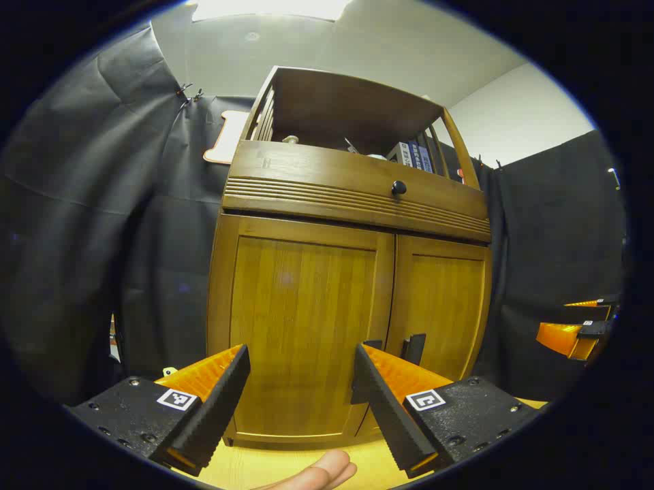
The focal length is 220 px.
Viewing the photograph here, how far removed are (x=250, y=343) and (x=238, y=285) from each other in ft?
0.316

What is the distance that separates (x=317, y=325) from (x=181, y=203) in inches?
24.61

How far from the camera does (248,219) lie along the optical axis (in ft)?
0.939

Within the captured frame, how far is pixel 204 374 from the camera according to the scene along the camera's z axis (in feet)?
0.281

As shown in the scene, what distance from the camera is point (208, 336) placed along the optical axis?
243 mm

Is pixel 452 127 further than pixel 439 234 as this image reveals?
Yes

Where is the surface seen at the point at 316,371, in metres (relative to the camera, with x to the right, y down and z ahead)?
(-0.011, 0.218, 0.280)

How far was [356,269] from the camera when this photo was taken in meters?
0.317

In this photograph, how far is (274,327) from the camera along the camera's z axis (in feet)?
0.904

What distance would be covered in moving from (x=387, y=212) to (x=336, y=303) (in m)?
0.181

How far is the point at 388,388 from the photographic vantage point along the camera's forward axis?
0.085 metres

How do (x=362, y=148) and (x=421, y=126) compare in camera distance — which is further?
(x=362, y=148)

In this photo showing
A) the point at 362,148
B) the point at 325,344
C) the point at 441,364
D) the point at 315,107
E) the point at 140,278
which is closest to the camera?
the point at 325,344

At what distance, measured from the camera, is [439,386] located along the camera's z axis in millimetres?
72

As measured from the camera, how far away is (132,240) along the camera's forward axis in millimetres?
445

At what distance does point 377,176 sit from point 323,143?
0.514 meters

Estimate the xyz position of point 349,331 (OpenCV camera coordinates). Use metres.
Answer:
(0.037, 0.146, 0.301)

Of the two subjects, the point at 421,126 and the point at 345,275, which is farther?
the point at 421,126

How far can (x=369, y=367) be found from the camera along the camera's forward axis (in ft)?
0.376

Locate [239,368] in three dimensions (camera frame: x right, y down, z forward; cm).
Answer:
(-5.4, 9.1, 11.1)

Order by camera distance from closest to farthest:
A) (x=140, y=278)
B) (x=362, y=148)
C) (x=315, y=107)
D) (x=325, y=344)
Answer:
(x=325, y=344) < (x=140, y=278) < (x=315, y=107) < (x=362, y=148)

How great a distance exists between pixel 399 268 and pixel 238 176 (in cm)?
30.0

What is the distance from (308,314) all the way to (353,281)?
0.084 m
